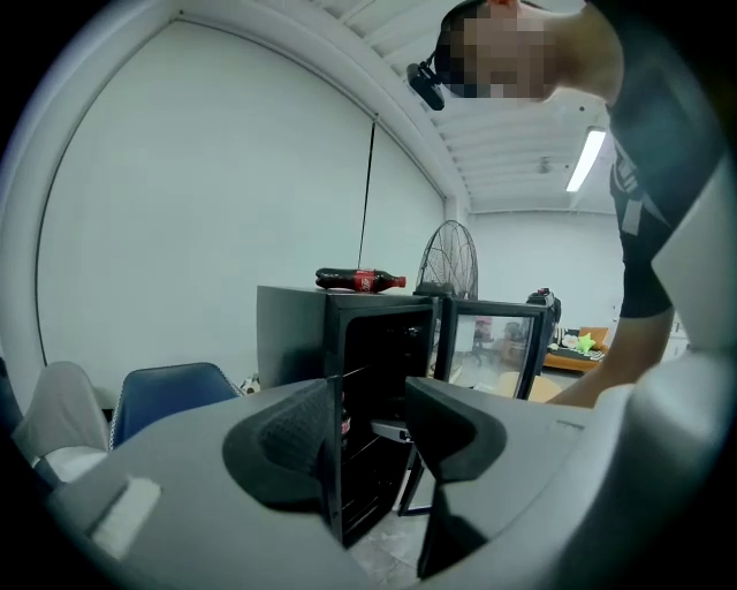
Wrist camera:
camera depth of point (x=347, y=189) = 1.05m
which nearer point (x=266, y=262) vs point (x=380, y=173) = point (x=266, y=262)
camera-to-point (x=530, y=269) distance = 2.41m
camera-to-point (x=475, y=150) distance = 1.64m
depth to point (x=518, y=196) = 2.29m
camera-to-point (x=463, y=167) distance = 2.03m
